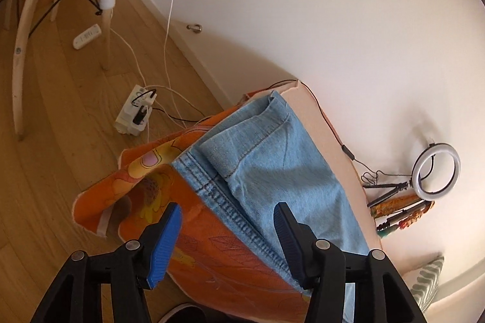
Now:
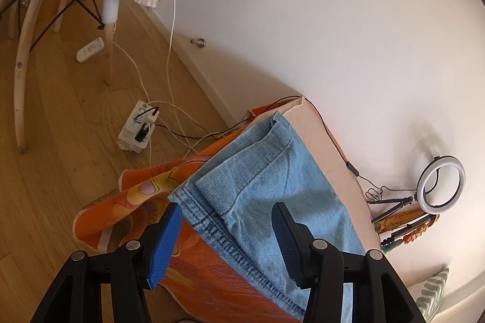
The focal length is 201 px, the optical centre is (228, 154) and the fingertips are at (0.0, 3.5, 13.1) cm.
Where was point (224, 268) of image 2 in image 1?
[226, 239]
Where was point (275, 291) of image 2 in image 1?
[278, 260]
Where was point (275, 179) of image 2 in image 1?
[274, 150]
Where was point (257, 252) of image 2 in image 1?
[260, 216]
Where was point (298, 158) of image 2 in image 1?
[296, 134]
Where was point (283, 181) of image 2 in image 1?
[282, 153]
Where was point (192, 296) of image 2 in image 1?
[193, 276]
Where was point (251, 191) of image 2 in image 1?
[252, 160]
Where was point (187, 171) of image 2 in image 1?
[189, 139]
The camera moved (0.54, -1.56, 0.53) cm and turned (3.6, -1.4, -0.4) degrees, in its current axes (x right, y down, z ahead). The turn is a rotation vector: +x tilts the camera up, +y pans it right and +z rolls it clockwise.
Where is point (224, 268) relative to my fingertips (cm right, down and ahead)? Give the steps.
Same point in image 1: (226, 239)
Lens distortion: too large to triangulate
Estimated depth ≈ 16.2 cm
Right of the camera ≈ -0.4 cm
Down from the camera ≈ 10.4 cm
From the fingertips = (right, down, depth) - fingertips = (-0.4, 10.4, 16.2) - (0.0, 3.5, 13.1) = (-0.4, 6.9, 3.1) cm
Between the fingers? no
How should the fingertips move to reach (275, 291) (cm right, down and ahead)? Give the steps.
Same point in image 1: (278, 260)
Lens distortion: too large to triangulate
Estimated depth ≈ 13.6 cm
Right of the camera ≈ 3.9 cm
Down from the camera ≈ 11.4 cm
From the fingertips = (right, down, depth) - fingertips = (3.9, 11.4, 13.6) - (0.0, 3.5, 13.1) = (3.9, 7.9, 0.5) cm
Between the fingers? no
